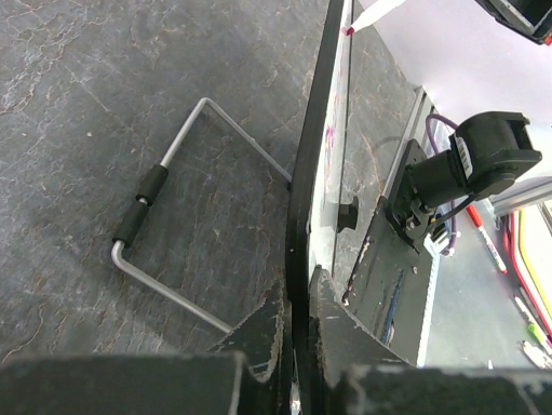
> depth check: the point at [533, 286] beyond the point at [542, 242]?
no
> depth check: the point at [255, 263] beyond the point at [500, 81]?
no
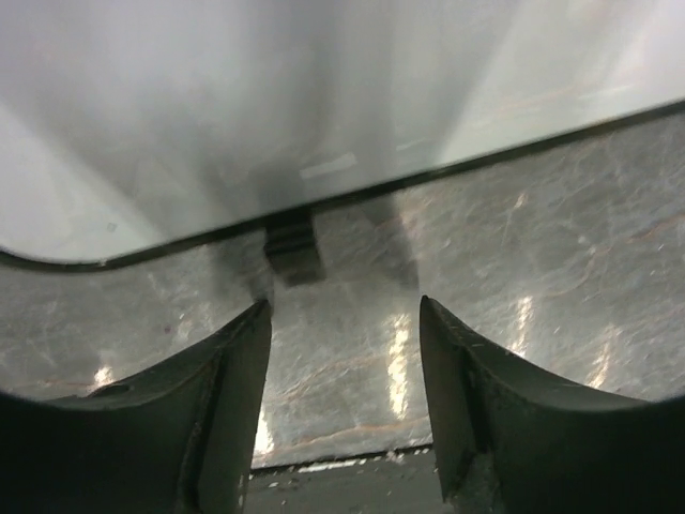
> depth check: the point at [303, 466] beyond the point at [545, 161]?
yes
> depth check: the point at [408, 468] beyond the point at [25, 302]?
yes
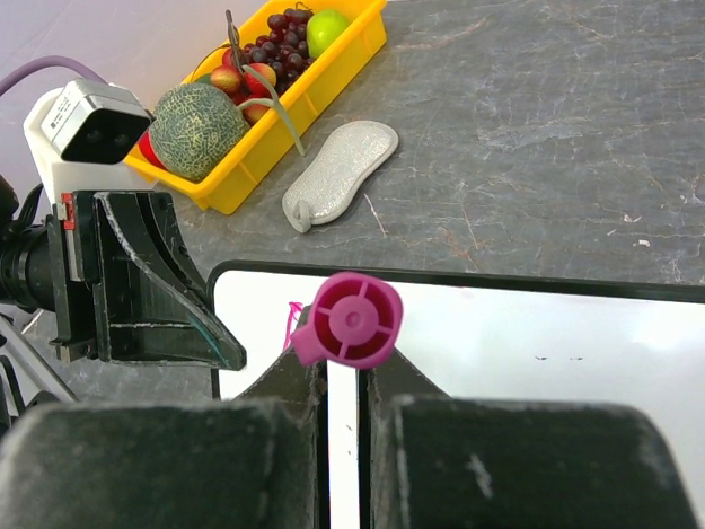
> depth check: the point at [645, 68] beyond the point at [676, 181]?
yes
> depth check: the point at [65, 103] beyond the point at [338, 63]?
no
